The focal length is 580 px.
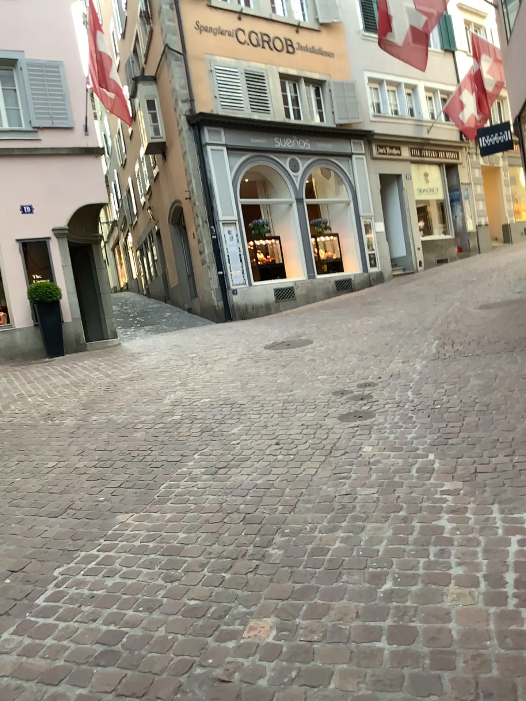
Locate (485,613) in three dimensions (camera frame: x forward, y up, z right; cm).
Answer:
(193, -90, 74)

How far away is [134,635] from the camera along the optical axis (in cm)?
220

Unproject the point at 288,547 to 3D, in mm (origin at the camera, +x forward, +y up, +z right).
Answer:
(2650, -932, 118)

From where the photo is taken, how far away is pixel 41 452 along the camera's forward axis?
4688 millimetres

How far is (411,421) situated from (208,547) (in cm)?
192

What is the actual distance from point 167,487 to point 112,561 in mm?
849

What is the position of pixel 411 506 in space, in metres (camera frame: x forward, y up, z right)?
(2.81, -0.79, 0.72)

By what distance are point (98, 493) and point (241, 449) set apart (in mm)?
1022

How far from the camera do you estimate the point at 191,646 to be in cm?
208

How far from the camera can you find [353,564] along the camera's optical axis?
2.40 m

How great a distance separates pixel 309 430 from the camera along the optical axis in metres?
4.34

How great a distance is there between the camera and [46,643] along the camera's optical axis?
7.32 ft

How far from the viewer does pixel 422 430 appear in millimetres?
3900

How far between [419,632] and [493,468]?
140cm

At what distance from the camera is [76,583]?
8.66 ft

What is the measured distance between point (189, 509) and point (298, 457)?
2.89ft

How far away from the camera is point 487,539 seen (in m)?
2.38
